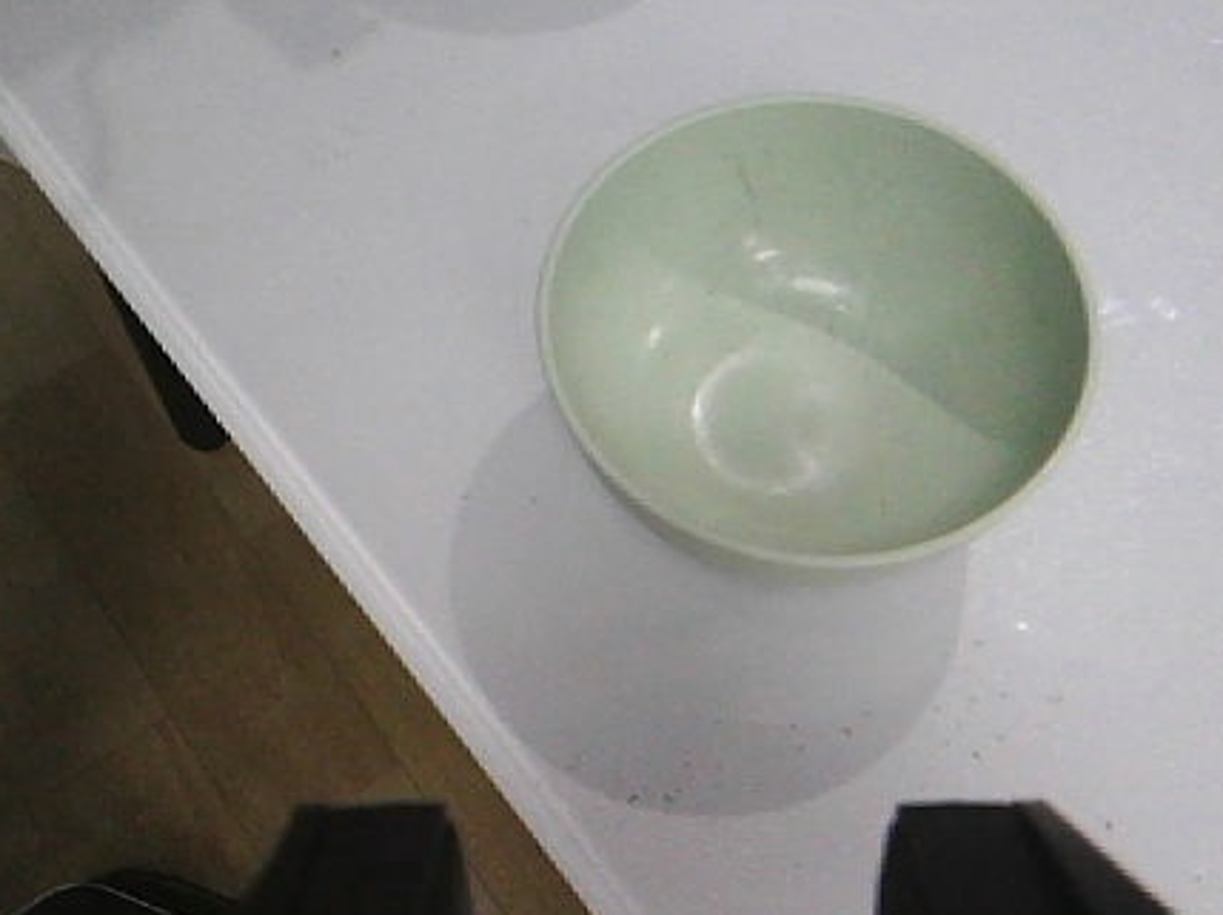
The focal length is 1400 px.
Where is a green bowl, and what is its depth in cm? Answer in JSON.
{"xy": [811, 314], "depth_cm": 38.8}
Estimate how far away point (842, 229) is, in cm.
37.8
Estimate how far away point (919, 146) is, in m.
0.36
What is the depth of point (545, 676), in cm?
35.9
